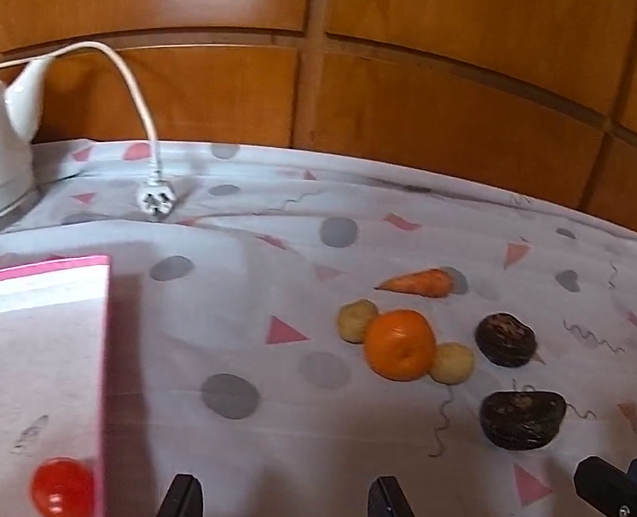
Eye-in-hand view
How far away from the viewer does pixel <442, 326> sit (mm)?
Approx. 300 millimetres.

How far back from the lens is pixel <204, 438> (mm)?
Approx. 184 millimetres.

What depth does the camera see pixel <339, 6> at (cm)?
Approx. 41.0 centimetres.

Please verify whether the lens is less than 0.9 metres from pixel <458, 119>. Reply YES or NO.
YES.

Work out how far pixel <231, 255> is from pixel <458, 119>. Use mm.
Approx. 323 millimetres.

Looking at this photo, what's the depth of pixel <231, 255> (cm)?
Approx. 30.6 centimetres.

